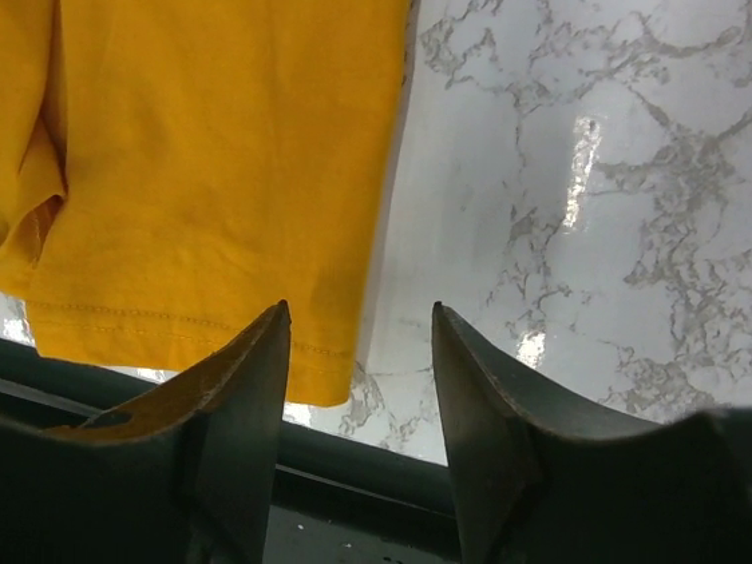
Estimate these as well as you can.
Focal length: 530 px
Q: Fingertips to the yellow cloth at (171,95), what's the distance, in cm?
A: 9
